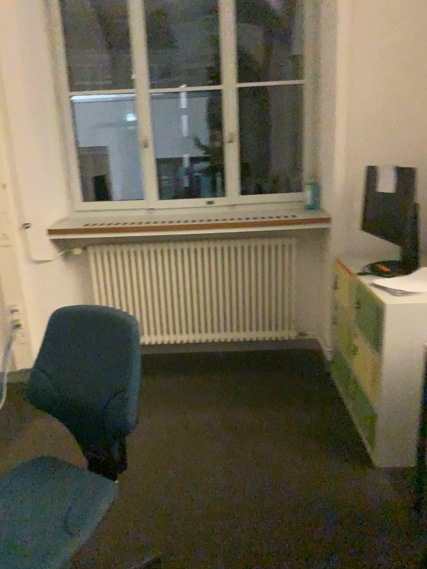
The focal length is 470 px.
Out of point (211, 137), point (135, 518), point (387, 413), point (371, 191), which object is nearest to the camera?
point (135, 518)

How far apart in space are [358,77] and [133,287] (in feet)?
6.33

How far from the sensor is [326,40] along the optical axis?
8.79 ft

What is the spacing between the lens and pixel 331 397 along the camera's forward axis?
9.14ft

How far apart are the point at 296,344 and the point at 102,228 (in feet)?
5.18

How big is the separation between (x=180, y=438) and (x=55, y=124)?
7.26 feet

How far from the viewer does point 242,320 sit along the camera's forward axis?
3.39 metres

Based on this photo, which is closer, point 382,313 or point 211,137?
point 382,313

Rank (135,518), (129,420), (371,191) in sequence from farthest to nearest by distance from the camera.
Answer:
1. (371,191)
2. (135,518)
3. (129,420)

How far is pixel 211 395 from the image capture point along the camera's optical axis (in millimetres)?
2908

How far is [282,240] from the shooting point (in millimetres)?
3248

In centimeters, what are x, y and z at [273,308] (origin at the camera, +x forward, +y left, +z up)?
(337, -43, -22)

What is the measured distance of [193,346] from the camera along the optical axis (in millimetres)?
3438

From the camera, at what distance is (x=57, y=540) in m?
1.19

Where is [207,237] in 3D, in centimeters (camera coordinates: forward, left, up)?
(323, 4, 28)

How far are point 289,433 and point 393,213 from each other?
124 cm

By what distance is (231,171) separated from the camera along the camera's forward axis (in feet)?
10.6

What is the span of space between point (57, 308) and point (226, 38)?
2317 mm

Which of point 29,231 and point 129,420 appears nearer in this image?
point 129,420

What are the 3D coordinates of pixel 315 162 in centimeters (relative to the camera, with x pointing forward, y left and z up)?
(305, -67, 75)

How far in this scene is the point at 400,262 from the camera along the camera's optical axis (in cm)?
236

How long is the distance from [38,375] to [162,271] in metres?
1.80

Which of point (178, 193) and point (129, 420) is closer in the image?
point (129, 420)
